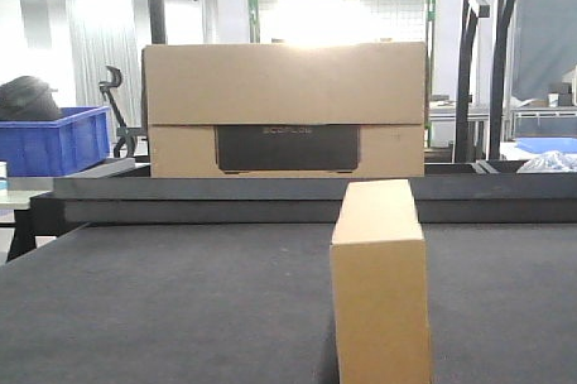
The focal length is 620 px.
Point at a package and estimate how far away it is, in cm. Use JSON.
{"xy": [378, 303], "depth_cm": 35.7}
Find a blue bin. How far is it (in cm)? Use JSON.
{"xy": [30, 139], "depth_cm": 176.5}
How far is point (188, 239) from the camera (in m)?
0.984
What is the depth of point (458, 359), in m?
0.547
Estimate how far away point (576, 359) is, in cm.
54.4
